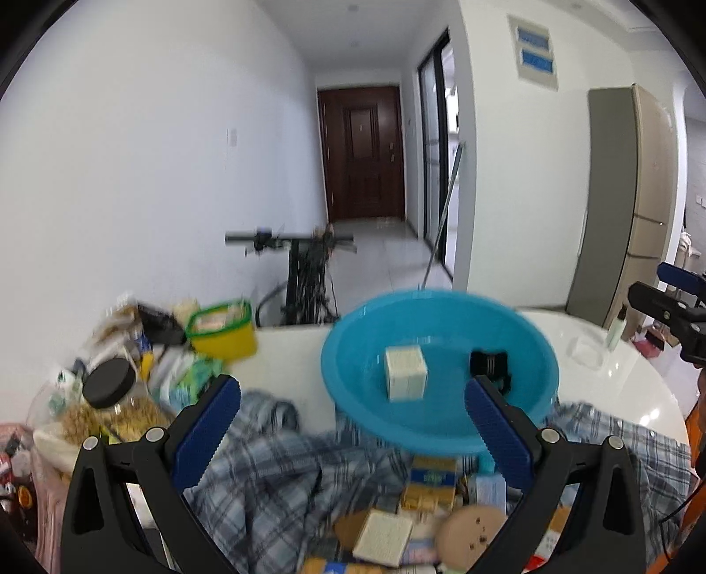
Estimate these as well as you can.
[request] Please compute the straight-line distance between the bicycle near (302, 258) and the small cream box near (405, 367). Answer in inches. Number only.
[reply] 25.2
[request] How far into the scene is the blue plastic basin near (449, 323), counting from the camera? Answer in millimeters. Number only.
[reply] 484
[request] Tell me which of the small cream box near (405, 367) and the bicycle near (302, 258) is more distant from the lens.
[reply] bicycle
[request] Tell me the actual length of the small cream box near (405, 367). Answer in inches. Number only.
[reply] 3.3
